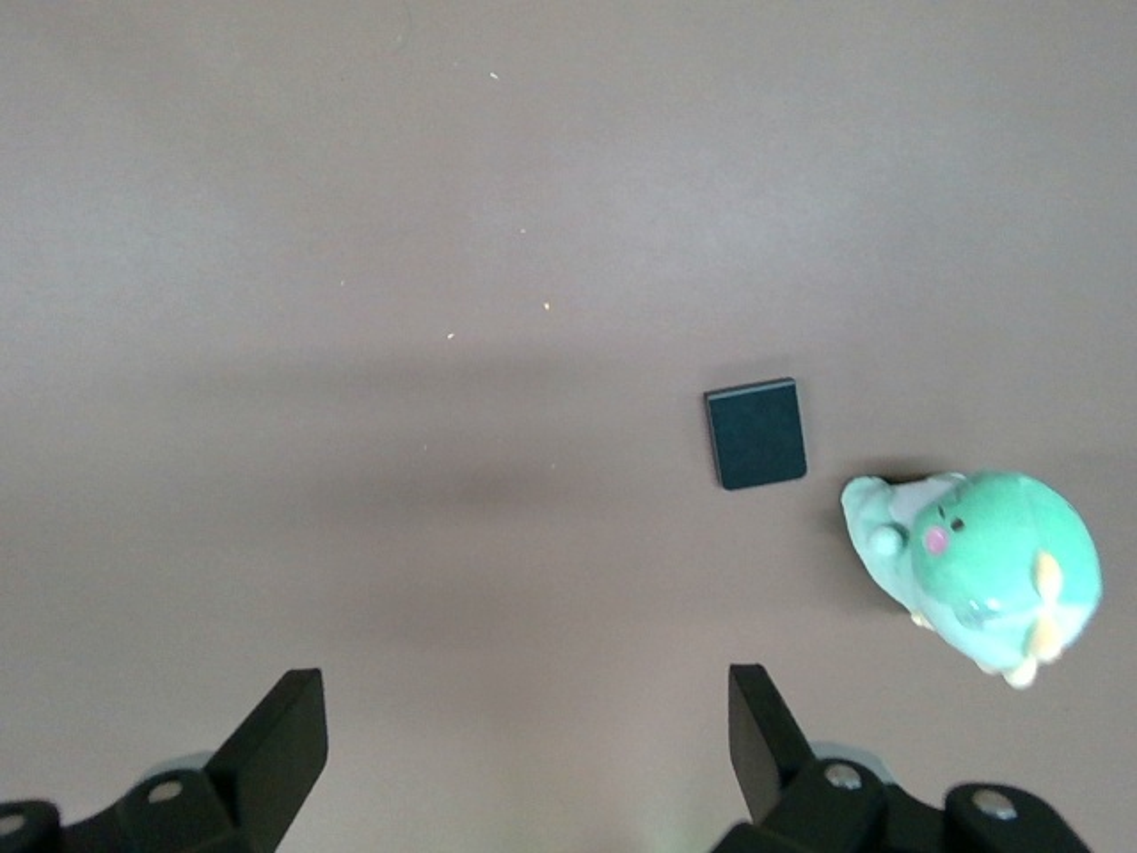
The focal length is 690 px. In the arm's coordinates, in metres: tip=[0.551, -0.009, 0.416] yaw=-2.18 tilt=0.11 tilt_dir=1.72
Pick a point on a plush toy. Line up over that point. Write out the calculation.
Plush toy: pixel (988, 558)
Going straight down, the gripper lands at: (596, 404)
Offset right in the picture ≈ 0.240 m
Offset up in the picture ≈ -0.068 m
Picture right, in the arm's axes = (cos(yaw), sin(yaw)) = (cos(-2.18), sin(-2.18)) = (-0.572, -0.820)
Picture up, in the arm's axes = (-sin(yaw), cos(yaw)) = (0.820, -0.572)
Move = offset right × picture right + offset up × picture up = 0.240 × (-0.572, -0.820) + (-0.068) × (0.820, -0.572) = (-0.193, -0.158) m
Goal = tip + move = (0.551, -0.009) + (-0.193, -0.158) = (0.358, -0.167) m
Distance to move = √((-0.193)² + (-0.158)²) = 0.249 m
Already lined up (within 0.02 m)? 0.249 ≥ 0.02, so no
